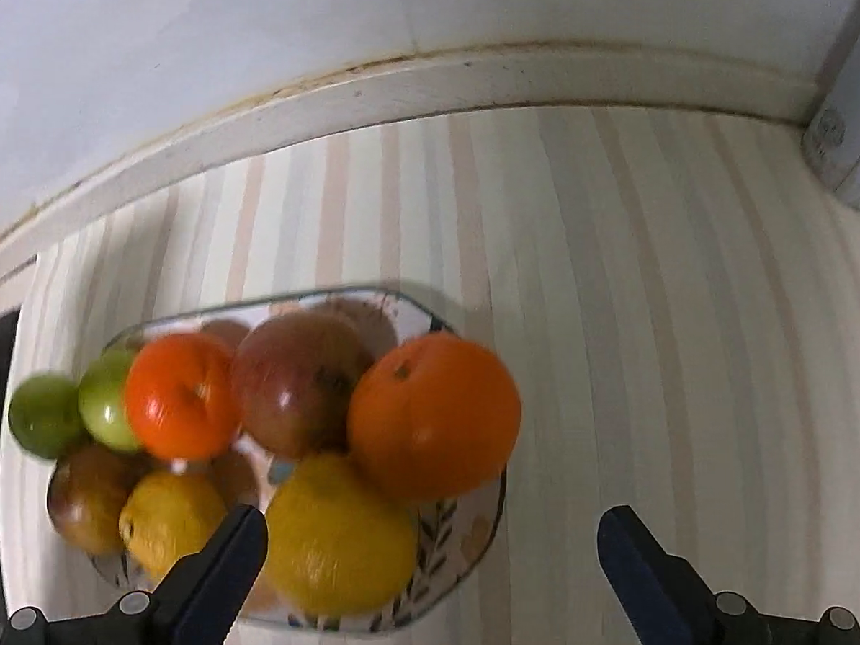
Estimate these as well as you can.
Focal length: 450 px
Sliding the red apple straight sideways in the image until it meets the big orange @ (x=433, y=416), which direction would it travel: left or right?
right
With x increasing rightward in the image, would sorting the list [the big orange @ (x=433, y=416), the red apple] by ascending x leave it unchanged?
no
